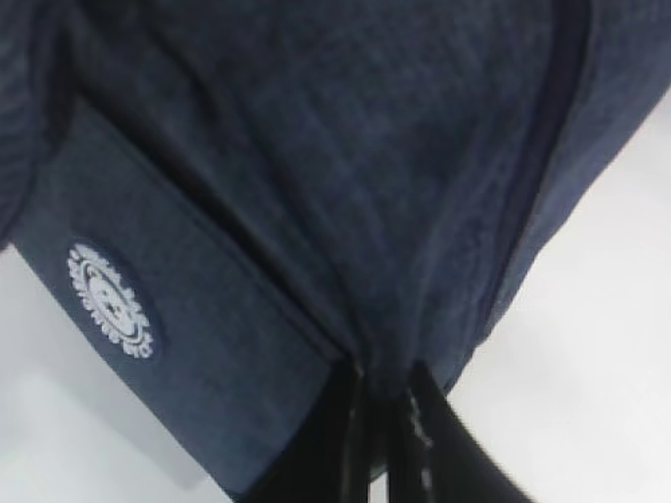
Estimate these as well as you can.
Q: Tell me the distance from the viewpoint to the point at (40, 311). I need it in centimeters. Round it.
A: 26
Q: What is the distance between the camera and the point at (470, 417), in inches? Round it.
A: 11
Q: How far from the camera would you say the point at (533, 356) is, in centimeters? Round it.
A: 28
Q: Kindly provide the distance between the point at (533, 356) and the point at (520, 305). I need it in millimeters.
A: 22
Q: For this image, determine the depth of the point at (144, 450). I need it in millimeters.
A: 253
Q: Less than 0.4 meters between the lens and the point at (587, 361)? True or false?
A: True
